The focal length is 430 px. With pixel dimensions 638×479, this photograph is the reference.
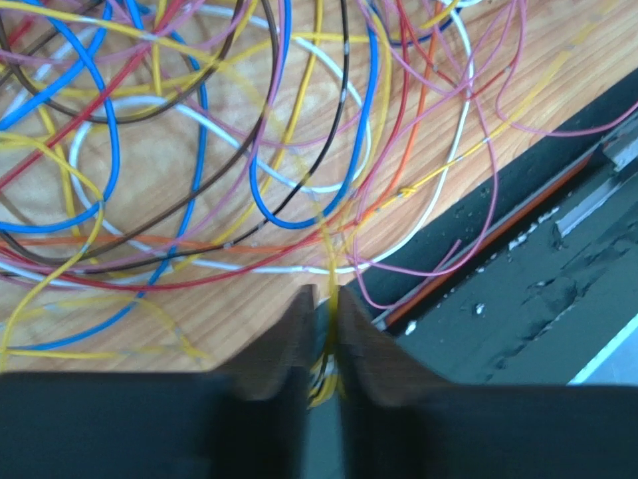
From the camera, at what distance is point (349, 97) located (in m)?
0.165

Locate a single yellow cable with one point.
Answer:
(330,254)

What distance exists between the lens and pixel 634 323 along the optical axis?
285 millimetres

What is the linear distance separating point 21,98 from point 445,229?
17.0cm

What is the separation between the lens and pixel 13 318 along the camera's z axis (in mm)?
133

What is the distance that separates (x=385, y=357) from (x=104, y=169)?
10.3 centimetres

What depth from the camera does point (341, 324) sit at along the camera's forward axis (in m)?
0.103

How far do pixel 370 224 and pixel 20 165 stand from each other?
0.123 m

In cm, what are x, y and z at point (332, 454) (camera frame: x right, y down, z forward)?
(0.6, 10.1, 20.1)

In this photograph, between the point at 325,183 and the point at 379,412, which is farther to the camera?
the point at 325,183

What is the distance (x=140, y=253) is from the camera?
0.143 metres

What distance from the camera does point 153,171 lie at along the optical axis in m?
0.140

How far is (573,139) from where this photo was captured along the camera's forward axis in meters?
0.235

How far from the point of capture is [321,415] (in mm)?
194

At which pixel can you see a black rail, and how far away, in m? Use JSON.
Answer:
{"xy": [535, 229], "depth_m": 0.228}

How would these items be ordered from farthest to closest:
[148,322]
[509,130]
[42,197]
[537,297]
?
[537,297] > [509,130] > [148,322] > [42,197]

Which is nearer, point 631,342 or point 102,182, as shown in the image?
point 102,182

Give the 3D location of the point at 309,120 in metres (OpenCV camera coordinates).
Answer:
(-0.003, -0.044, 0.160)

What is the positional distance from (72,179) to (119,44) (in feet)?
0.138
